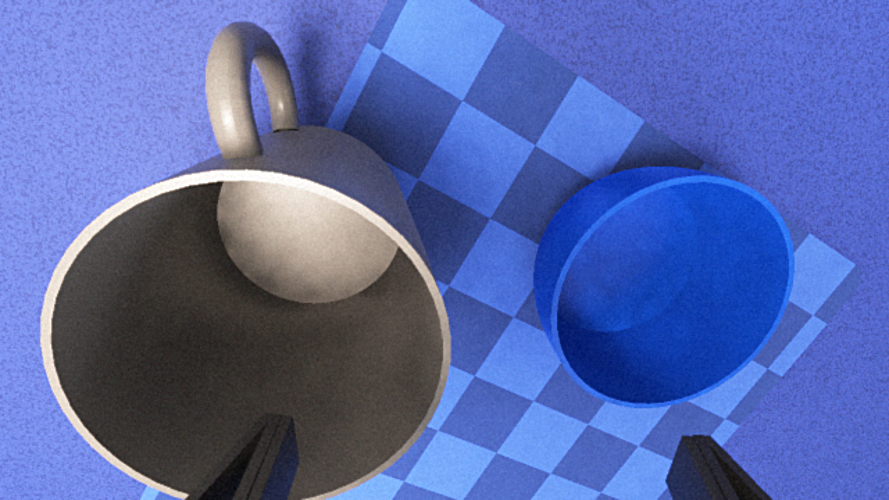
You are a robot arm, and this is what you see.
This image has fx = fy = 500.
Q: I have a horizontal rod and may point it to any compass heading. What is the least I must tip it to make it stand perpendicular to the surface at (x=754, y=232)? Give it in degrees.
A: about 5°
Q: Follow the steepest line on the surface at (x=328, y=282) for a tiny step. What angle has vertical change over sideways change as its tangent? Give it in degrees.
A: about 0°
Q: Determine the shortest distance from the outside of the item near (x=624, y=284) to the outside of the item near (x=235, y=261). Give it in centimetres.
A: about 5.5 centimeters
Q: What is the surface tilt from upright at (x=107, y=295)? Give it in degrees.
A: about 2°
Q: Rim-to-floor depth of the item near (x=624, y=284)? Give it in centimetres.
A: about 5.0 centimeters
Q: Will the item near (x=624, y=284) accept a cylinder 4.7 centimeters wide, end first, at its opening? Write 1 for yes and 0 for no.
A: 1
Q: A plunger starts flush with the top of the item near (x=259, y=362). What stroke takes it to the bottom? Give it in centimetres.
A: about 11.6 centimeters
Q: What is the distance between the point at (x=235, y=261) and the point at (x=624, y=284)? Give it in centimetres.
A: about 19.4 centimeters
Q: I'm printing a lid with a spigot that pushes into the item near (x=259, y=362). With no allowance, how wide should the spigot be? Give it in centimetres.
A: about 9.1 centimeters
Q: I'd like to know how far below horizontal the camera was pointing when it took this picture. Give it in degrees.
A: about 68°
